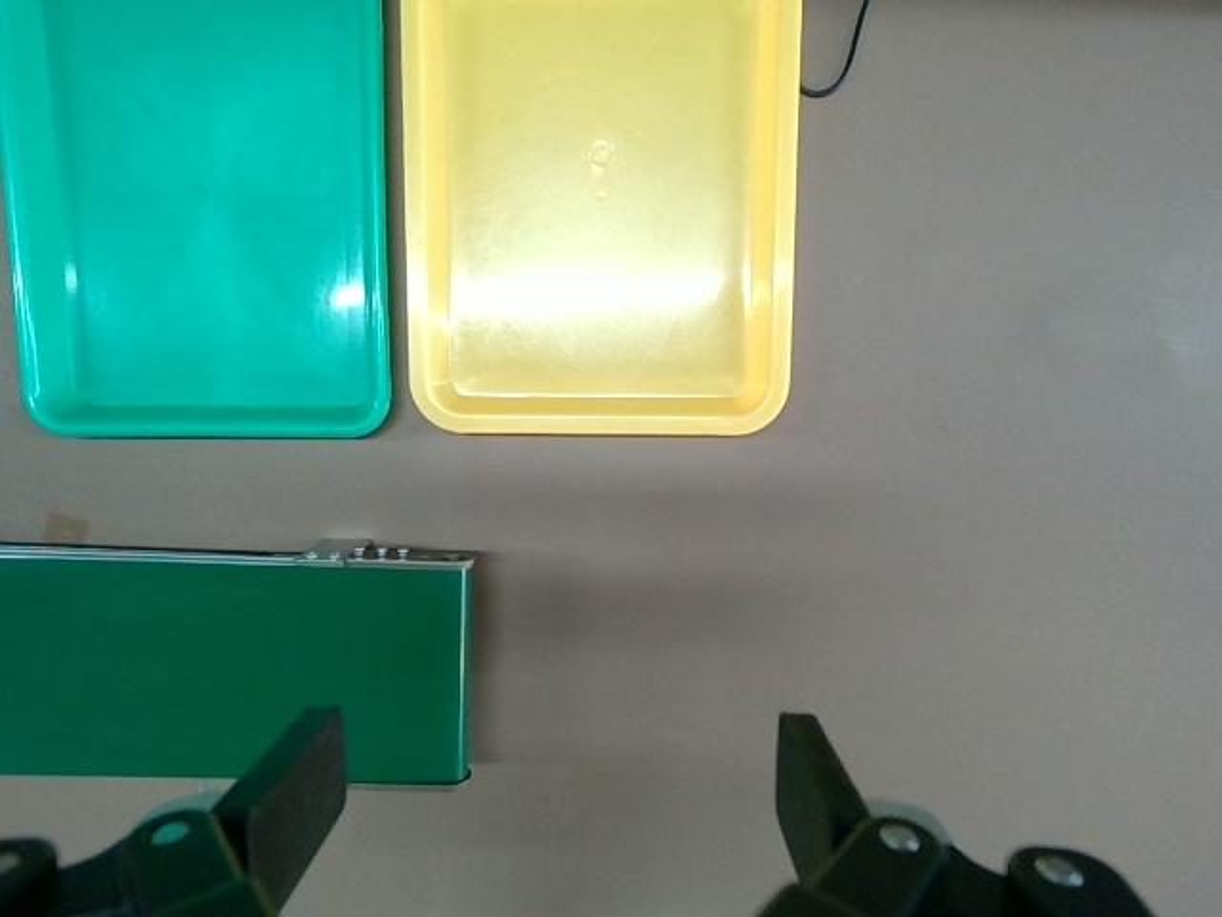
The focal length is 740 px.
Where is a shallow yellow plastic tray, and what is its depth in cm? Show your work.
Pixel: (598, 211)
Opposite edges: (405, 218), (795, 218)
Apparent size = 795 - 405 = 390 px
Physical size ~ 26.5 cm
Distance = focal length * physical size / apparent size = 740 * 26.5 / 390 = 50.3 cm
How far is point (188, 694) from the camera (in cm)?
48.4
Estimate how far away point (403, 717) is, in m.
0.49
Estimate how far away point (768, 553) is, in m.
0.56
